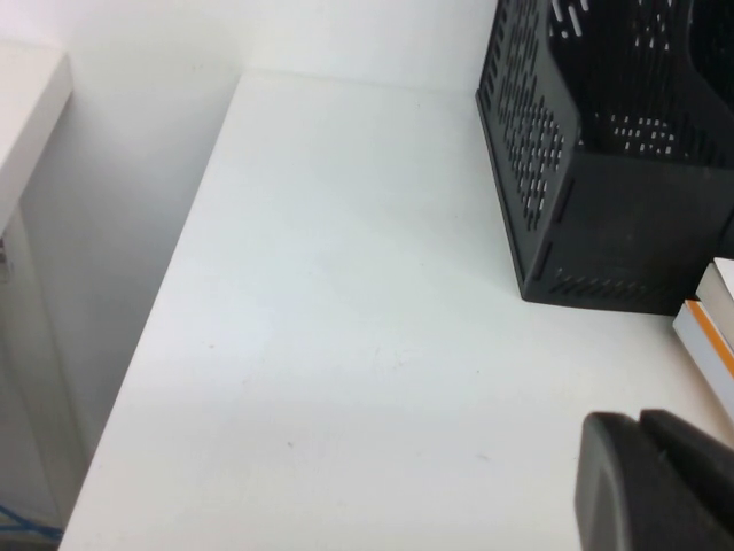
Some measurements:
> How far from the camera would you say the white table at [344, 343] is?
approx. 0.35 m
> Which one is less deep in the scene, the point at [376, 302] or the point at [326, 176]?
the point at [376, 302]
> Determine the distance from the stand at [608, 230] to the white table at [344, 343].
approx. 0.15 m
> Distance of the stand at [608, 230] from camera < 0.15 m? True or false?
false
> How far off is the point at [596, 393] from the point at [106, 441]?
approx. 0.23 m
> What's nearer the camera in this picture, the point at [322, 44] or the point at [106, 441]?
the point at [106, 441]
